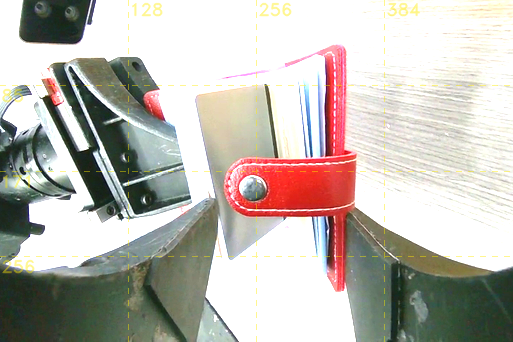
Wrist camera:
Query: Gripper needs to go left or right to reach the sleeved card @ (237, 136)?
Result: left
